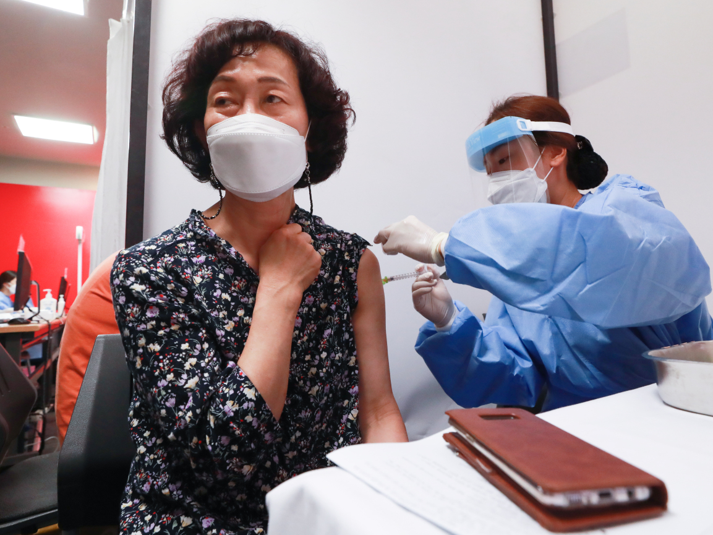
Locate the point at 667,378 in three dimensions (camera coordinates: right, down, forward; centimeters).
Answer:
(49, 18, 62)

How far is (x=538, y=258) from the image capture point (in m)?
0.77

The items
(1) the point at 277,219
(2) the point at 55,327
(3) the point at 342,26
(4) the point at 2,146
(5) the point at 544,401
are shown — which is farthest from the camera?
(4) the point at 2,146

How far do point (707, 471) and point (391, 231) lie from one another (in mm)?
874

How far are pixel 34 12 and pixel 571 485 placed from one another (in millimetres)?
4365

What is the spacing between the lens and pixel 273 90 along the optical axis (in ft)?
2.98

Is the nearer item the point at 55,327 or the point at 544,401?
the point at 544,401

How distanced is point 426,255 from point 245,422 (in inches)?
24.5

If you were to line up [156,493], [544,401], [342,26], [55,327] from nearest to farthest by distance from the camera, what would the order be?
[156,493]
[544,401]
[342,26]
[55,327]

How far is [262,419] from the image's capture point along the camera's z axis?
26.0 inches

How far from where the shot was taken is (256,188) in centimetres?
87

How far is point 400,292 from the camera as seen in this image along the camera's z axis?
4.96ft

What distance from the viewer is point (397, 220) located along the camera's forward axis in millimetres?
1537

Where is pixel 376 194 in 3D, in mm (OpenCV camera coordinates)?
(76, -274, 1502)

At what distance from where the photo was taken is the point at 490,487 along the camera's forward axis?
37cm

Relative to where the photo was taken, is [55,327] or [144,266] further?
[55,327]

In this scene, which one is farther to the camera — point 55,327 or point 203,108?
point 55,327

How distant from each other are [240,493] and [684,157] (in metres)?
1.94

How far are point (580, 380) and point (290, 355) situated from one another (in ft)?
2.41

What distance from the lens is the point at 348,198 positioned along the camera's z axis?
4.78 ft

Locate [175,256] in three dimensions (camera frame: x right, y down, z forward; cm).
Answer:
(-36, -2, 82)

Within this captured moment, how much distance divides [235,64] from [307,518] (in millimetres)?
914

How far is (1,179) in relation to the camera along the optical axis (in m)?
6.30
